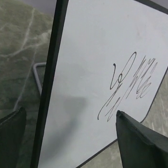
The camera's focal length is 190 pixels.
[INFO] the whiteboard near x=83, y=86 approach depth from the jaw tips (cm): 3.2
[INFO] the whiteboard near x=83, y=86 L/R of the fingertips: right
